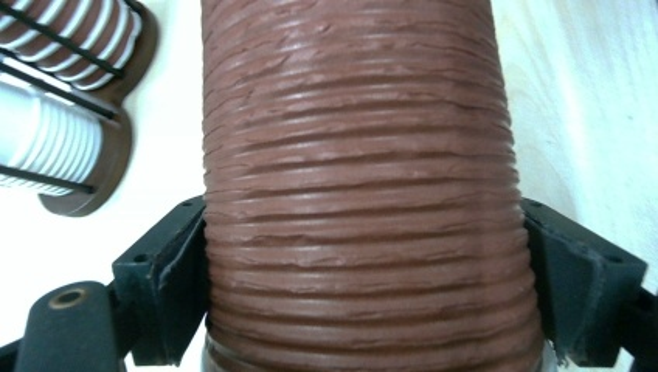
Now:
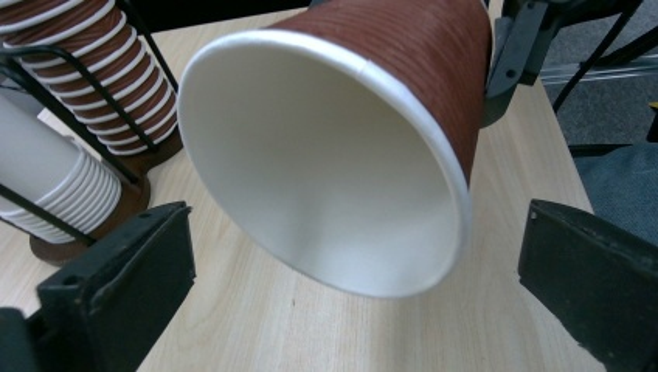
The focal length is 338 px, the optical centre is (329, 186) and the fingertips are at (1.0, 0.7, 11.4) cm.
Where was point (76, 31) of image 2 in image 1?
out of view
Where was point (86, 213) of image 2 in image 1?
[71, 163]
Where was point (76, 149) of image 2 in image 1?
[29, 96]
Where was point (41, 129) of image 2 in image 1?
out of view
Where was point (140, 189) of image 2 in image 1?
[119, 124]
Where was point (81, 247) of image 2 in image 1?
[81, 195]
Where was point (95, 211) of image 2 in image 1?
[80, 159]
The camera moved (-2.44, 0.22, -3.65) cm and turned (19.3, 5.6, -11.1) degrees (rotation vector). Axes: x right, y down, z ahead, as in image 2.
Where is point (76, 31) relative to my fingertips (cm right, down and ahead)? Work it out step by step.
Same point in image 1: out of view, so can't triangulate
Depth by eye ~ 24.3 cm
Right of the camera ~ -18.3 cm
Down from the camera ~ -11.3 cm
Offset = (right, down, depth) - fingertips = (-18.3, -11.3, 24.3) - (1.0, 0.7, 11.4) = (-19.3, -12.0, 12.9) cm
Between the fingers? no
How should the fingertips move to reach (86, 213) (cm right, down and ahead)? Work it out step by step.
Same point in image 1: (71, 163)
Lens distortion: small
Without the rotation = (71, 163) rotated by (-19.3, -5.6, 11.1) degrees = (11, 223)
Parallax in x = 11 - 86 = -75 px
Pixels from centre = 11 - 329 = -318 px
Depth = (focal length * move right - pixels from centre * move ahead) / parallax = (338 * (-2.44) - (-318) * (-3.65)) / (-75) = (-824.72 - 1160.7) / (-75) = -1985.42 / (-75) = 26.5 cm
Right of the camera ~ -19.3 cm
Down from the camera ~ 2.1 cm
Offset = (right, down, depth) - fingertips = (-19.3, 2.1, 26.5) - (1.0, 0.7, 11.4) = (-20.3, 1.4, 15.1) cm
Between the fingers? no
